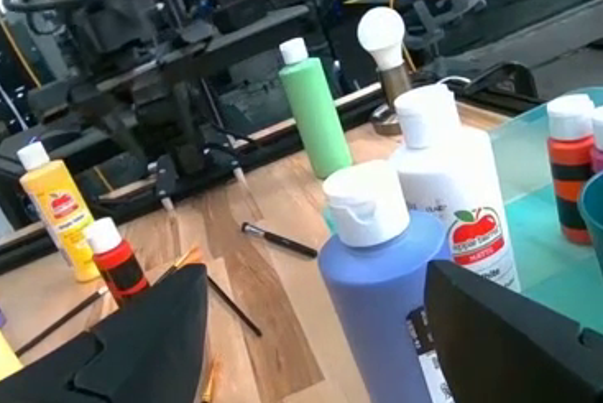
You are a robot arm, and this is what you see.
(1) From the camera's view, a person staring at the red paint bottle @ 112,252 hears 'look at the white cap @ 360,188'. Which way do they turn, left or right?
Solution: Right.
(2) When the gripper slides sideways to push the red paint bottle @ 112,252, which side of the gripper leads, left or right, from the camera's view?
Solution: Left.
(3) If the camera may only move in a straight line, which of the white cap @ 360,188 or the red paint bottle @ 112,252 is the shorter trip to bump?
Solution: The white cap.
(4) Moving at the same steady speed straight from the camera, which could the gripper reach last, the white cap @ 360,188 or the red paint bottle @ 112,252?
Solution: The red paint bottle.
